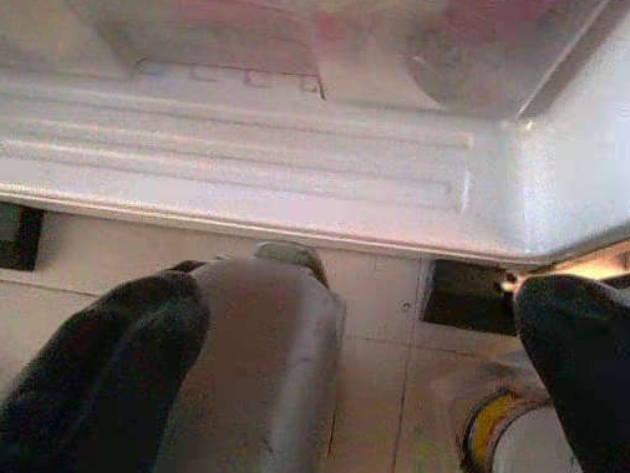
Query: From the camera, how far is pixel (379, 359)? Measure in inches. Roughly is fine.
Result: Close to 21in.
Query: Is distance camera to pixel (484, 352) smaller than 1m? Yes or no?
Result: Yes.
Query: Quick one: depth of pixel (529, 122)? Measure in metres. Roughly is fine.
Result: The depth is 0.43m.
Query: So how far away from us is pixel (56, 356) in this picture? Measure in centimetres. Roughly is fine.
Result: It's 7cm away.
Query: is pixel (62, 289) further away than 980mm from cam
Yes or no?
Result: No.
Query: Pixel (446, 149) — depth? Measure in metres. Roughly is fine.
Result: 0.45m.
